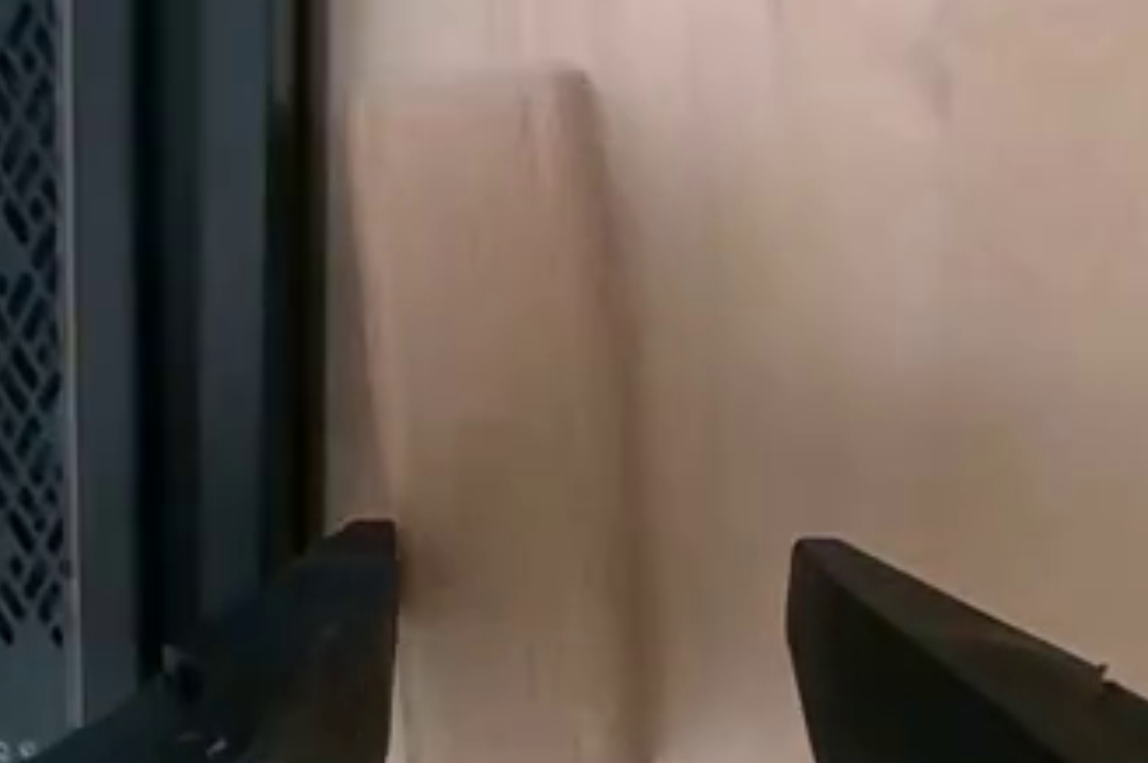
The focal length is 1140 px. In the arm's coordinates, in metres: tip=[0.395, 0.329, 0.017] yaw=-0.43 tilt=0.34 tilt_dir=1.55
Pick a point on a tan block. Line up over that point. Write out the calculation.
Tan block: at (495, 432)
Where the gripper would land: (628, 576)
Gap right in the image ≈ -0.013 m
Gap up in the image ≈ 0.014 m
Image right, in the arm's axes = (cos(yaw), sin(yaw)) = (cos(-0.43), sin(-0.43)) = (0.909, -0.417)
Image up, in the arm's axes = (-sin(yaw), cos(yaw)) = (0.417, 0.909)
Move = gap right · image right + gap up · image up = -0.013 · (0.909, -0.417) + 0.014 · (0.417, 0.909) = (-0.006, 0.018) m
New position = tip + move = (0.395, 0.329) + (-0.006, 0.018) = (0.389, 0.347) m
Distance to move = √((-0.006)² + 0.018²) = 0.019 m
Lined up before the move (within 0.02 m)? 0.019 < 0.02, so yes
